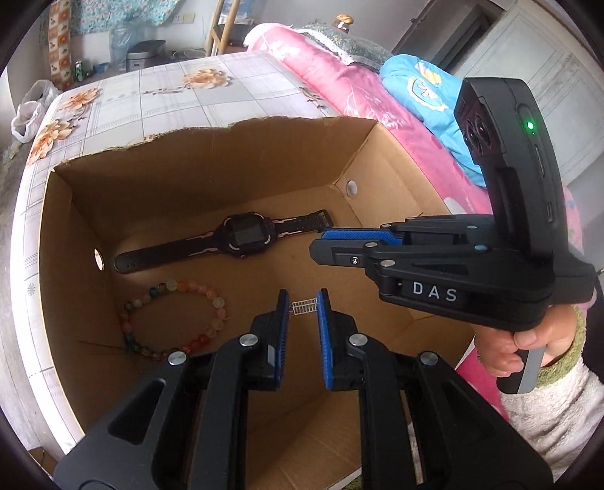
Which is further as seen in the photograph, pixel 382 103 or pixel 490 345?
pixel 382 103

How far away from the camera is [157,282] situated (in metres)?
0.17

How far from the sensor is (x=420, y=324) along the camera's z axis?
9.21 inches

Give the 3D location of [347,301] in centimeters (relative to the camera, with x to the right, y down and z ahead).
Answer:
(4.6, 6.5, 23.7)

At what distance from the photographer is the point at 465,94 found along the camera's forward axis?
0.261ft

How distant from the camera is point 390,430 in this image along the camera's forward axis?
0.04 m

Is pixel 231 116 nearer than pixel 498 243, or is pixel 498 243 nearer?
pixel 498 243

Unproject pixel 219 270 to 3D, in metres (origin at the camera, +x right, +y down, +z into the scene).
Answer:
(-0.078, 0.028, 0.203)

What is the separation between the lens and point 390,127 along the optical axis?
0.40 metres

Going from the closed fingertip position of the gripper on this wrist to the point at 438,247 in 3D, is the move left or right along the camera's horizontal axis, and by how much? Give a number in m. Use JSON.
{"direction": "right", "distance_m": 0.066}

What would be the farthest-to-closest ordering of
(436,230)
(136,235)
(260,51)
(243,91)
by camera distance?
(260,51), (243,91), (136,235), (436,230)

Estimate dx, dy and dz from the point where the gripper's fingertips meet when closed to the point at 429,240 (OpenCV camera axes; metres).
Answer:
(0.087, -0.035, 0.013)

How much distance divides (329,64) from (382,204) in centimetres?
45.6

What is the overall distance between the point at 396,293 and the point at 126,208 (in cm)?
20.1

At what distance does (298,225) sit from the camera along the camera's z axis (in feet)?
0.82

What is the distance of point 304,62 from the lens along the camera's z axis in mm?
463

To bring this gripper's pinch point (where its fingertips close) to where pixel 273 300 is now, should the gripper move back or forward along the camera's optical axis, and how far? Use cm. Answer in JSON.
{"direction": "forward", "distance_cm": 7.9}

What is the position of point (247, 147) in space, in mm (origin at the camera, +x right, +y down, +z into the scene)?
(-46, -75, 174)

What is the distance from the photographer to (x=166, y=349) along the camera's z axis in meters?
0.15

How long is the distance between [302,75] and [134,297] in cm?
57.3

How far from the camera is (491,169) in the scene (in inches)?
3.44

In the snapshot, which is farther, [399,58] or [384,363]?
[399,58]

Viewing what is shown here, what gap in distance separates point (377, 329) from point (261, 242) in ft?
0.51

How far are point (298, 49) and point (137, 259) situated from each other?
62.6 centimetres

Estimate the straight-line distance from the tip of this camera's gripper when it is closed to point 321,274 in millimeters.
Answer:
111

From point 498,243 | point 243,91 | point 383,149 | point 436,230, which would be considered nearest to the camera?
point 498,243

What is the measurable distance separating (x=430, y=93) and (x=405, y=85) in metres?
0.08
